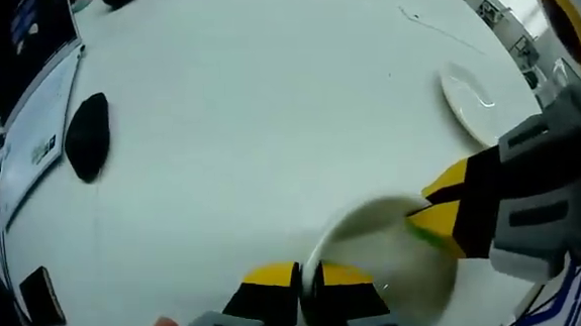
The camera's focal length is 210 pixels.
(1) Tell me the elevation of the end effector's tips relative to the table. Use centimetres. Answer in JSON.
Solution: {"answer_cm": 3.5}
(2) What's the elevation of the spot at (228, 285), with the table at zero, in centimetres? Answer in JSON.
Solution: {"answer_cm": 0.0}
